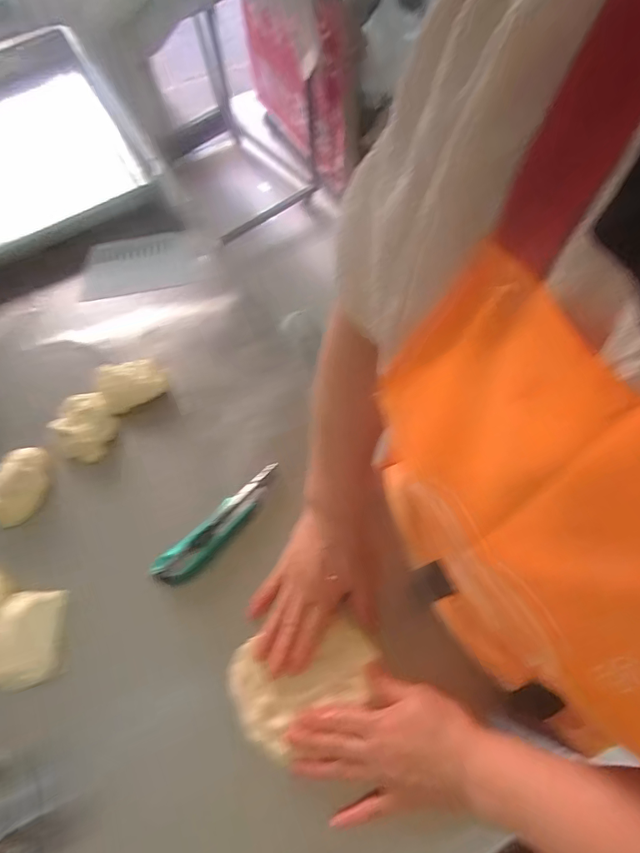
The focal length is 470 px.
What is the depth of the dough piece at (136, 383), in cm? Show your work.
Edge pixels: (102, 395), (160, 367)
Actual span across the view ≈ 8.6 cm
Apparent span = sqrt((160 - 102)^2 + (395 - 367)^2) = 64 px
Depth = focal length * actual span / apparent span = 470 * 8.6 / 64 = 63.2 cm
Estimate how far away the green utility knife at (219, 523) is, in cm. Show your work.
Edge pixels: (150, 574), (278, 464)
Actual span across the view ≈ 19.4 cm
Apparent span = sqrt((278 - 150)^2 + (574 - 464)^2) = 169 px
Depth = focal length * actual span / apparent span = 470 * 19.4 / 169 = 54.0 cm
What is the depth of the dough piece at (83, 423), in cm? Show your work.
Edge pixels: (87, 392), (87, 463)
Actual span across the view ≈ 9.1 cm
Apparent span = 463 - 392 = 71 px
Depth = focal length * actual span / apparent span = 470 * 9.1 / 71 = 60.2 cm
